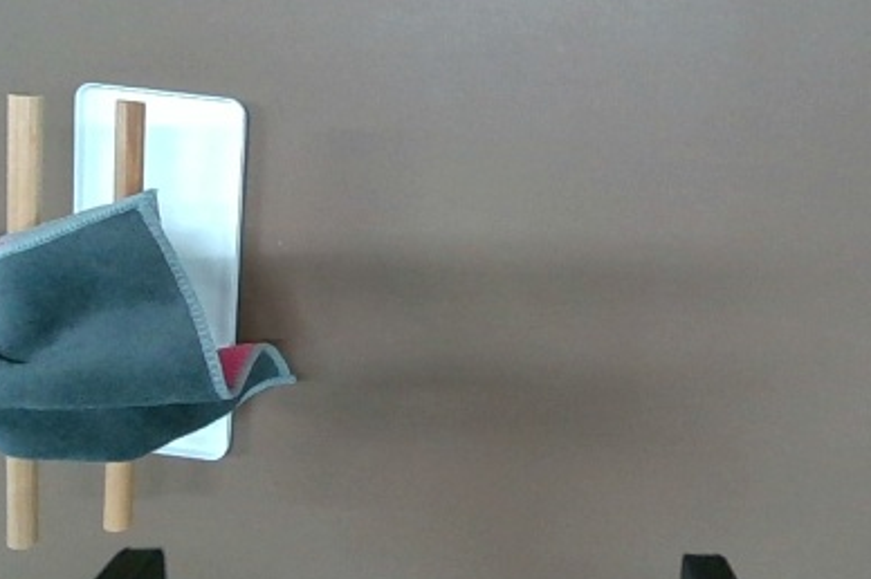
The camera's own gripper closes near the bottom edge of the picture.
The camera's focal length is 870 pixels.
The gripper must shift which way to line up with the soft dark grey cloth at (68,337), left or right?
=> left
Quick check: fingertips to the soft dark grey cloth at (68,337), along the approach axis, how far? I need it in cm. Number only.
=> 27.2
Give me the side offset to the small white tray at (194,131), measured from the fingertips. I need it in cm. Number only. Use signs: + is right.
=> -17.2
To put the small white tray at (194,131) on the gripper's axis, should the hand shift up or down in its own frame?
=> up
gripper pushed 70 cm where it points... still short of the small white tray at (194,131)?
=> no
